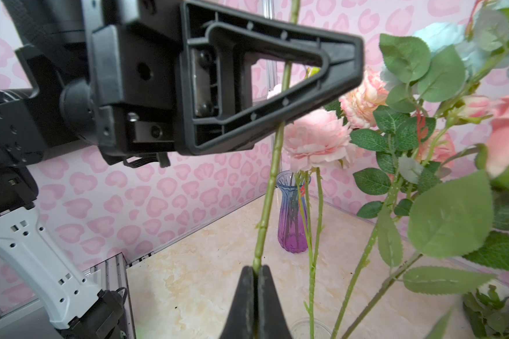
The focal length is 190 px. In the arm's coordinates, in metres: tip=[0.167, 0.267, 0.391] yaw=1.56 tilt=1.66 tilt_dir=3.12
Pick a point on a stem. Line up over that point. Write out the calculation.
Stem: at (397, 274)
Spot straight below the gripper: below the picture
Error right in the picture ≈ 0.122 m
Error up in the picture ≈ 0.059 m
Picture right, in the arm's axes = (cos(yaw), sin(yaw)) = (cos(1.56), sin(1.56)) = (0.011, 1.000)
Picture up, in the arm's axes = (-sin(yaw), cos(yaw)) = (-1.000, 0.011)
Move = error right * picture right + error up * picture up = 0.122 * (0.011, 1.000) + 0.059 * (-1.000, 0.011) = (-0.058, 0.123) m
Goal = tip + move = (0.167, 0.267) + (-0.058, 0.123) = (0.109, 0.390) m
Length of the move = sqrt((-0.058)^2 + 0.123^2) = 0.136 m
Already lined up (within 0.02 m)? 0.136 >= 0.02, so no
